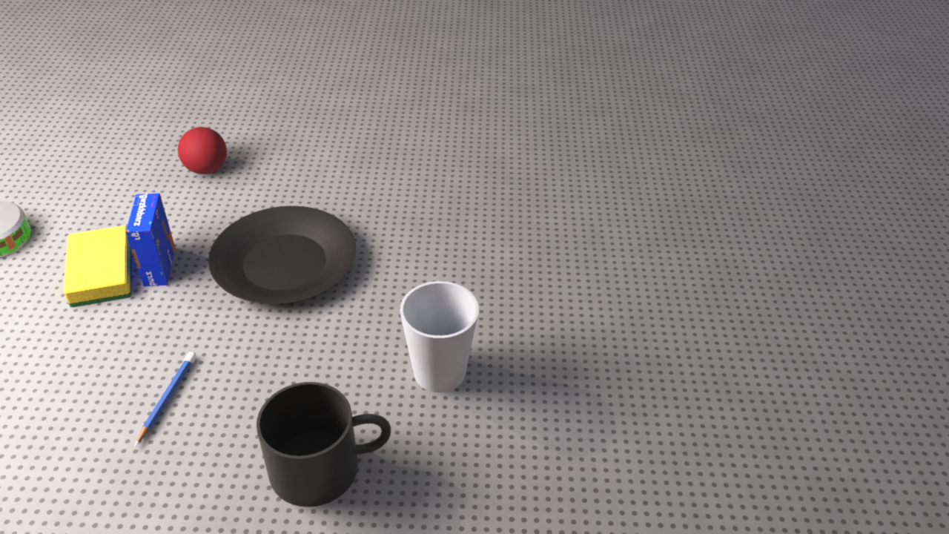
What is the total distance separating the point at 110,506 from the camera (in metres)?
0.849

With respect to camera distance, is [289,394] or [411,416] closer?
[289,394]

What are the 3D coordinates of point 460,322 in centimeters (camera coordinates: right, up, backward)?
(-1.6, -6.2, -96.1)

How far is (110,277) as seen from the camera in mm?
1042

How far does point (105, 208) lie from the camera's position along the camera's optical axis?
1178 mm

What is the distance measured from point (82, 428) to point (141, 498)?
0.119 meters

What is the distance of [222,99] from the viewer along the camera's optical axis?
1380 millimetres

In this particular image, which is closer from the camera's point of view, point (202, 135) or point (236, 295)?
point (236, 295)

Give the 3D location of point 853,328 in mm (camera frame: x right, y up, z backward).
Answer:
(460, -75, -1048)

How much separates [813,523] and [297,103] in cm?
95.9

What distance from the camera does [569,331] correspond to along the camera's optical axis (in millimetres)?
1033

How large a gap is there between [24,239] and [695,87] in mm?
1037

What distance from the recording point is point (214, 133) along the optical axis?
1210 mm

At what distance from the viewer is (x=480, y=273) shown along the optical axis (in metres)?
1.103

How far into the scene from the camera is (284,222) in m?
1.149

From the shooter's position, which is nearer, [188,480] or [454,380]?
[188,480]

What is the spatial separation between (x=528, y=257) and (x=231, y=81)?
2.049 ft
